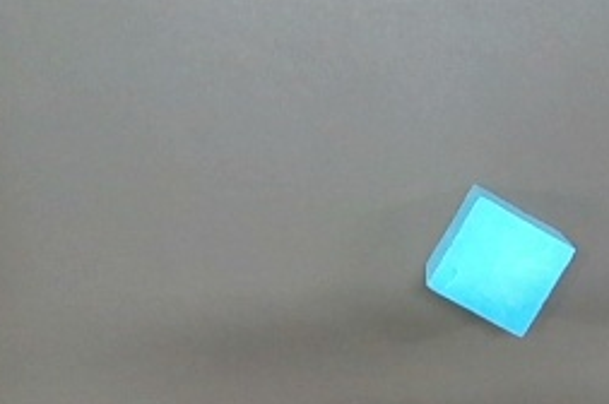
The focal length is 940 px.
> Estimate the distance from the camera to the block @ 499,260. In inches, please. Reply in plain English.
I'd estimate 20.1 inches.
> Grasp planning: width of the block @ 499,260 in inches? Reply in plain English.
I'd estimate 2.6 inches.
